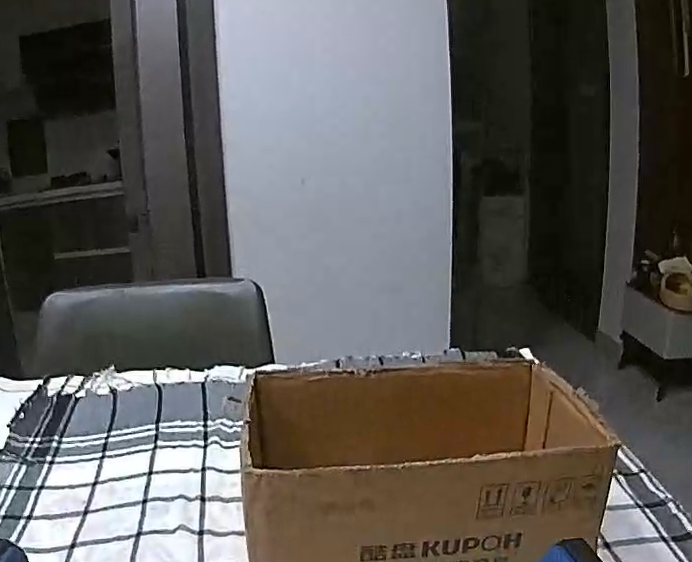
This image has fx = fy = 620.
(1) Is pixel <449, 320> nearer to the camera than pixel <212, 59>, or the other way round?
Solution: pixel <212, 59>
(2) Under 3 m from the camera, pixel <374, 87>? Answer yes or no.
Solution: yes
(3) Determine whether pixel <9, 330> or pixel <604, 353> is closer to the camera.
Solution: pixel <9, 330>
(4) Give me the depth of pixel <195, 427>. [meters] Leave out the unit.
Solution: 0.68
